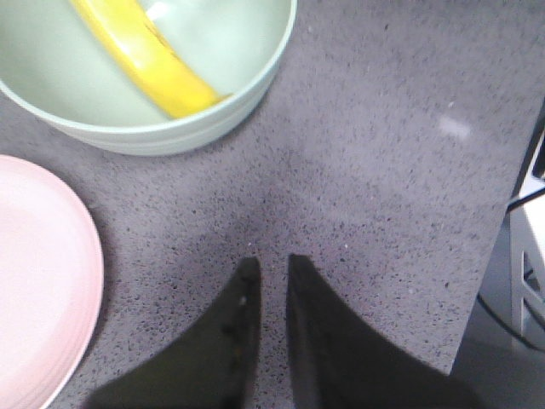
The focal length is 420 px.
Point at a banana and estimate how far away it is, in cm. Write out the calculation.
Location: (149, 60)
Opposite edges: (124, 72), (162, 36)
Span in pixels = sqrt((162 - 124)**2 + (72 - 36)**2) = 52 px
Actual span ~ 3.9 cm
Distance from the camera = focal length * actual span / span in pixels = 420 * 3.9 / 52 = 31.5 cm
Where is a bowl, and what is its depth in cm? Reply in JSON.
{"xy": [248, 95], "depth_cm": 24.4}
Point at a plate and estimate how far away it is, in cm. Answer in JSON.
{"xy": [43, 282], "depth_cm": 28.1}
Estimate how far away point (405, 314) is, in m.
0.285
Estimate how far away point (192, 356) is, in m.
0.066
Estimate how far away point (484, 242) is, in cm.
30.6
